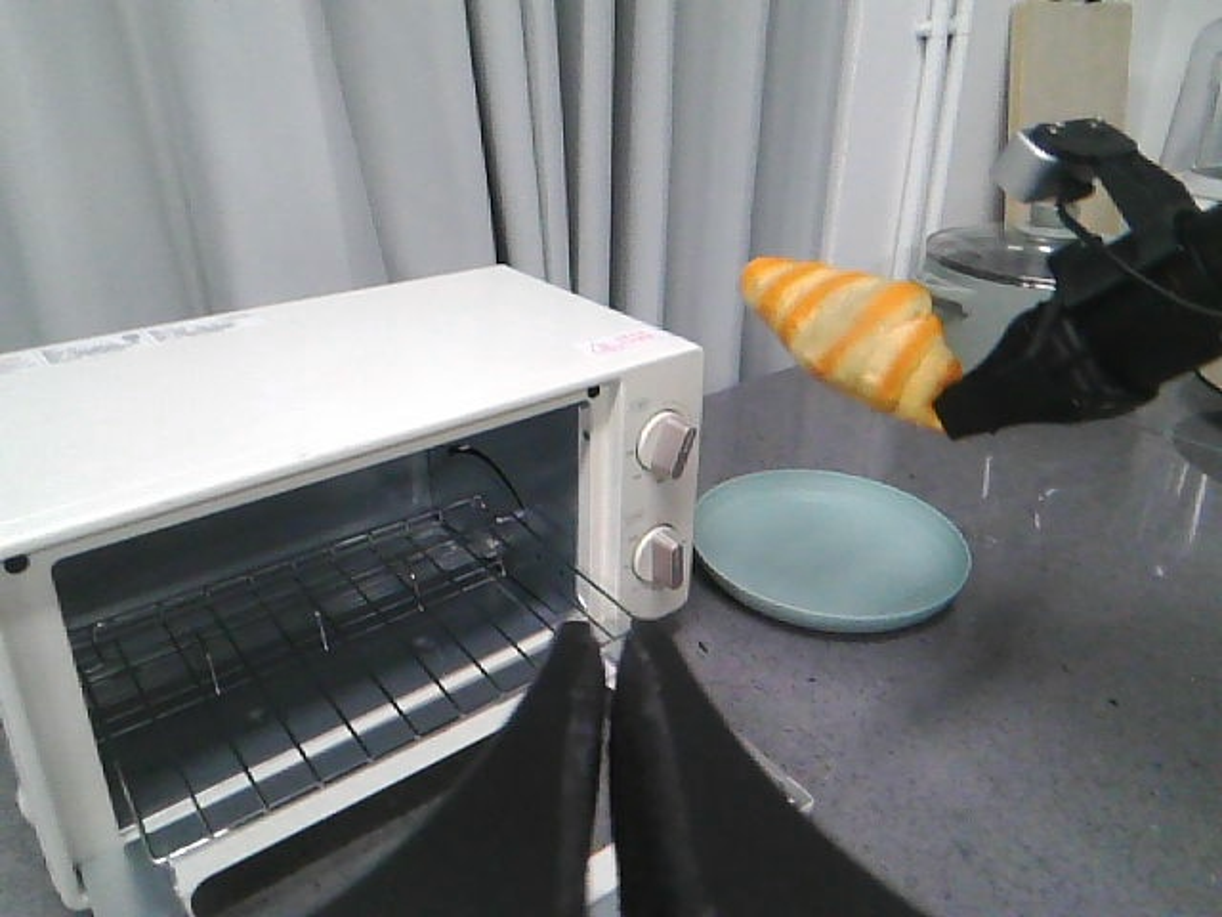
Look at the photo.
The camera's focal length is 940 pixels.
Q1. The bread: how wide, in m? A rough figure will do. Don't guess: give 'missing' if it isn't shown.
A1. 0.06m

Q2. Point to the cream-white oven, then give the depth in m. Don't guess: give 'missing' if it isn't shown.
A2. (344, 411), 0.43m

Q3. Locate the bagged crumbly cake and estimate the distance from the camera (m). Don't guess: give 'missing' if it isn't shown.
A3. missing

